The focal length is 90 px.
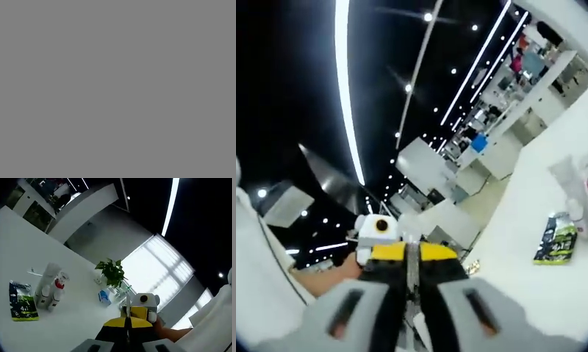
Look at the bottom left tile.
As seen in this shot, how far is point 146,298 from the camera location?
244mm

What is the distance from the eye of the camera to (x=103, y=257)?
2.776 metres

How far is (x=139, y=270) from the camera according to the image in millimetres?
2482

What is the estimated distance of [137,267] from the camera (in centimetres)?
252.3

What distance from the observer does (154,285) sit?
2281 millimetres

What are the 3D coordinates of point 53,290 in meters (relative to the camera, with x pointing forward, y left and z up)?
(0.271, 0.227, -0.084)

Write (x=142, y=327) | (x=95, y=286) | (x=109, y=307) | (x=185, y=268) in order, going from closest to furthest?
(x=142, y=327) → (x=109, y=307) → (x=95, y=286) → (x=185, y=268)

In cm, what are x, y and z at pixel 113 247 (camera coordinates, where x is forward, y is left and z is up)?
(280.1, 8.6, 54.1)

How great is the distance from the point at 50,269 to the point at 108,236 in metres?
2.863

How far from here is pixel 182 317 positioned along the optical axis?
1842 millimetres

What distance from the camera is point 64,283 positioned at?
52.7 centimetres

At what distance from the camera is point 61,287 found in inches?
11.63

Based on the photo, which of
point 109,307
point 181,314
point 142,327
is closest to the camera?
point 142,327

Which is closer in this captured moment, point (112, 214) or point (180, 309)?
point (180, 309)

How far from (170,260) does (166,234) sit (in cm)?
86.9

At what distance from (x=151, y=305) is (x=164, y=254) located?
2609 mm

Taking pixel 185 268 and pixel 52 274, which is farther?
pixel 185 268

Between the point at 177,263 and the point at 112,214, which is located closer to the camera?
the point at 177,263

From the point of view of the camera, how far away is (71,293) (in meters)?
0.514

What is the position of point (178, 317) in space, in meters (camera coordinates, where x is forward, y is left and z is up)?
(1.875, -1.715, -1.429)

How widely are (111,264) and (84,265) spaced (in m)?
0.349

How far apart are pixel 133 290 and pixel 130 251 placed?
3.642 ft

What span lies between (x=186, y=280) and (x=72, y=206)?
150.29 inches
